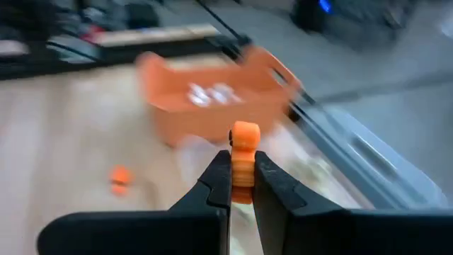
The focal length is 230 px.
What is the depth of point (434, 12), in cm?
326.4
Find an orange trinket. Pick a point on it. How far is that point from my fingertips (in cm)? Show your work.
Where the fingertips would meet: pixel (247, 166), depth ~ 10.9 cm
Orange trinket: pixel (245, 159), depth ~ 9.5 cm
Ahead = object depth - fingertip depth = 9.5 - 10.9 = -1.4 cm
Right of the fingertips ~ -0.2 cm
Down from the fingertips ~ -0.5 cm
Distance = sqrt(ahead**2 + right**2 + down**2) = sqrt((-1.4)**2 + (-0.2)**2 + (-0.5)**2) = 1.5 cm
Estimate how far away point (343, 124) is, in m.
0.269
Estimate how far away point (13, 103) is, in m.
0.364
